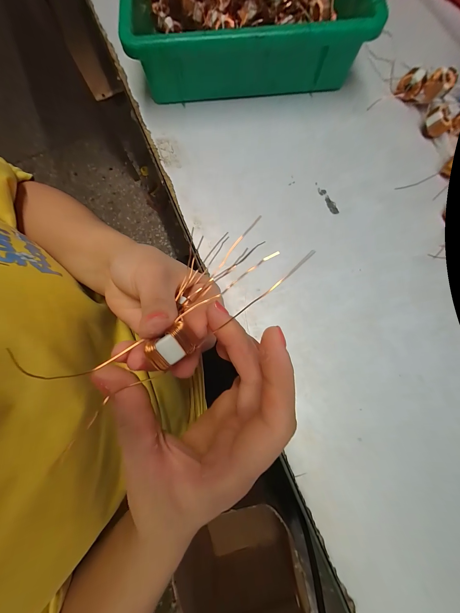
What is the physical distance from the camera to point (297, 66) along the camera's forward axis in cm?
22.8

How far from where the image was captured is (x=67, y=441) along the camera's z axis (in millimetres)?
158

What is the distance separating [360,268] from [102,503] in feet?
0.982

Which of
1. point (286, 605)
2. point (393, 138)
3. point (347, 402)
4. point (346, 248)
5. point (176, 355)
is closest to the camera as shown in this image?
point (176, 355)

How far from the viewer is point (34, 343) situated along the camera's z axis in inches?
6.10

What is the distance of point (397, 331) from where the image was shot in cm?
20.5

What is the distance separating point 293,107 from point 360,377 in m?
0.304

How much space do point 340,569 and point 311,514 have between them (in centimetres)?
3.8

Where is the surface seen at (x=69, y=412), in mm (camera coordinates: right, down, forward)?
(-117, 77, 163)

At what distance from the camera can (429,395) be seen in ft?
0.635

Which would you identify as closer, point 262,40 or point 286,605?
point 262,40

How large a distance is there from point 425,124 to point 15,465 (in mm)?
459

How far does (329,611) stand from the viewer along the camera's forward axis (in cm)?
77.0

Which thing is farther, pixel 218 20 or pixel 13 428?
pixel 218 20

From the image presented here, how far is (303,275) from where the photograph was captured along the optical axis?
0.718 feet

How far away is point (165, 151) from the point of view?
0.819 ft

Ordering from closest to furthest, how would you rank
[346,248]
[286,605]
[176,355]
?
1. [176,355]
2. [346,248]
3. [286,605]

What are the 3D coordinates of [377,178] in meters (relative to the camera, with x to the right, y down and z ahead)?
(0.160, -0.139, 0.242)

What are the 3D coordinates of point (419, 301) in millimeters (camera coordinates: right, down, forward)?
(179, -4, 210)

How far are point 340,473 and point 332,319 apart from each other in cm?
12.8

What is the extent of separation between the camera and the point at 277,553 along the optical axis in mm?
728

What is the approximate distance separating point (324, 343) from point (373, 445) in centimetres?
9.1

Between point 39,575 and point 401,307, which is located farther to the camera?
point 401,307
